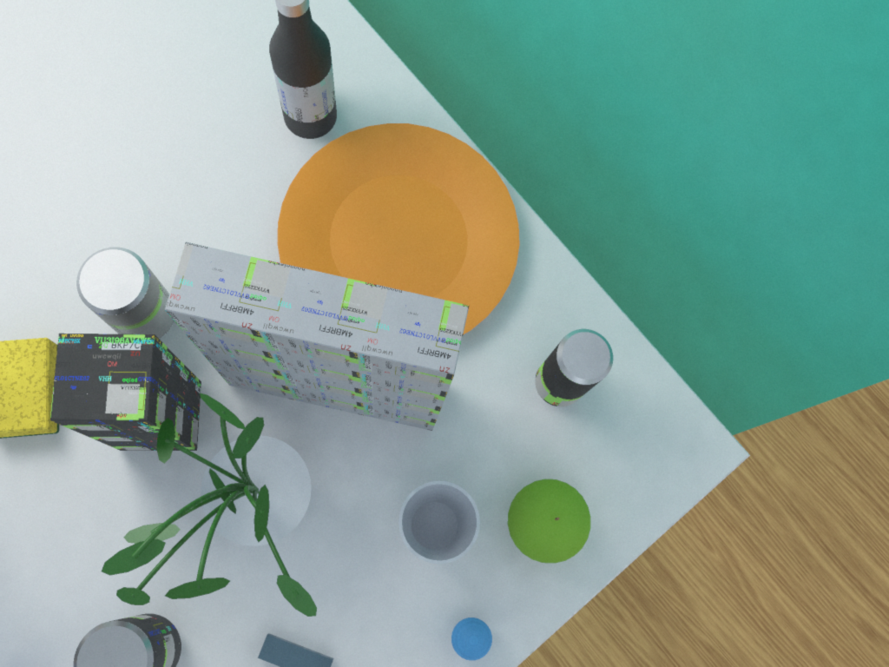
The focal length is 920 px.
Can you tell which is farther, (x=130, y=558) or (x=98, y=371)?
(x=98, y=371)

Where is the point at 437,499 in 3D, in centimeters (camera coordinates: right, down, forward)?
(-0.7, 16.7, 92.9)

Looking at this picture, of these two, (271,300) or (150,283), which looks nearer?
(271,300)

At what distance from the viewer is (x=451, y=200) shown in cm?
102.1

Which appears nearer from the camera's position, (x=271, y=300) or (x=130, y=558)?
(x=130, y=558)

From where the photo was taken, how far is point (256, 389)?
94.4 cm

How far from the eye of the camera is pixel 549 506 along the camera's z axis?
2.878 ft

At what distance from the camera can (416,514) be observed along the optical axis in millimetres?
936

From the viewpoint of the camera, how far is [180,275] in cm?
67.7

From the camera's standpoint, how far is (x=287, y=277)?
68.3cm

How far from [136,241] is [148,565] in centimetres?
33.9

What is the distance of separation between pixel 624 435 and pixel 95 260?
0.56 metres

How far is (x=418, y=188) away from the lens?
3.351 ft

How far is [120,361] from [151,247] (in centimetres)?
26.9

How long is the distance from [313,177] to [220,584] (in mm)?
507

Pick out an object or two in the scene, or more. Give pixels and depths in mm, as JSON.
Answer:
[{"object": "bottle", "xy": [303, 70], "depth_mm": 893}, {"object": "block", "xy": [291, 654], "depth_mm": 887}]

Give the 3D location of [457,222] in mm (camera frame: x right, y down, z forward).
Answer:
(15, -122, 1015)

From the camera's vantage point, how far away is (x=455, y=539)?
0.92 m
